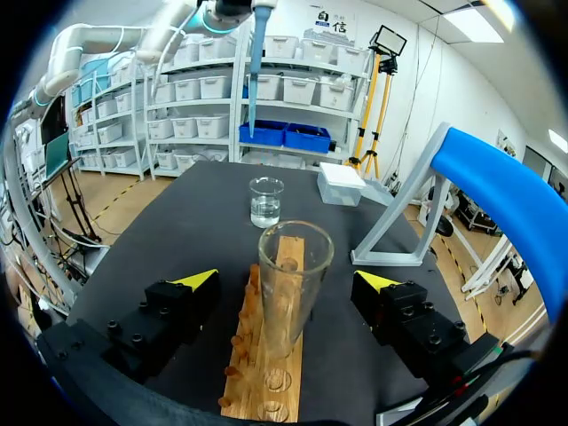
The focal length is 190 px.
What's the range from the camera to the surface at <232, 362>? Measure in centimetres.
Roughly 14.4 cm.

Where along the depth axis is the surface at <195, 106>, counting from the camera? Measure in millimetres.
Roughly 1906 mm.

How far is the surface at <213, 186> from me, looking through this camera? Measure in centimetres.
Roughly 48.1 cm.

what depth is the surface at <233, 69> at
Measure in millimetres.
Roughly 1312 mm.

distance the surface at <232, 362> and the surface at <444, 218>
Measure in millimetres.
Roughly 1888 mm.

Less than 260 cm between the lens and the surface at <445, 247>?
Yes.

